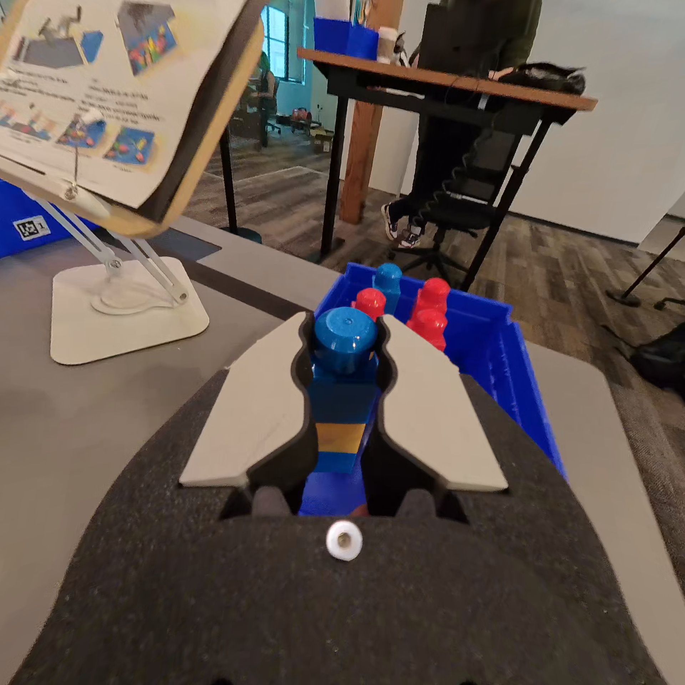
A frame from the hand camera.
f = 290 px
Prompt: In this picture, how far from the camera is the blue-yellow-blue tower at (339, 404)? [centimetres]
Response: 13.5

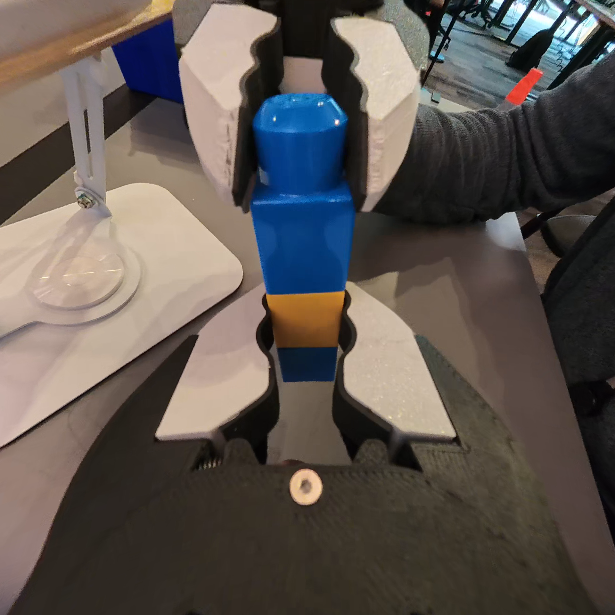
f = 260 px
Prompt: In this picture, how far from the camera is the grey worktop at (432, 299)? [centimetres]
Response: 29.6

